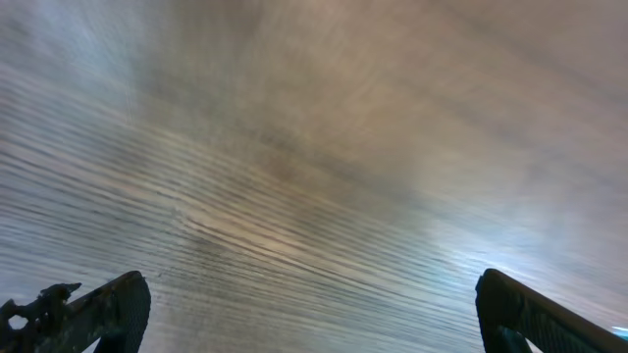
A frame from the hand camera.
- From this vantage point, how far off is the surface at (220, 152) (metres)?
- Roughly 0.139m from the viewpoint.
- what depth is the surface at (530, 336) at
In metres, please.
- It's 0.071m away.
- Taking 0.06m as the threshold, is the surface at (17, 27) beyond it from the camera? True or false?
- True.
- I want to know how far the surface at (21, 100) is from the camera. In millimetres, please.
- Somewhere near 121mm.
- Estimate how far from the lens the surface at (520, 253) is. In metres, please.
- I'd estimate 0.181m.
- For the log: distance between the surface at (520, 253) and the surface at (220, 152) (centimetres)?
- Roughly 17.4cm.
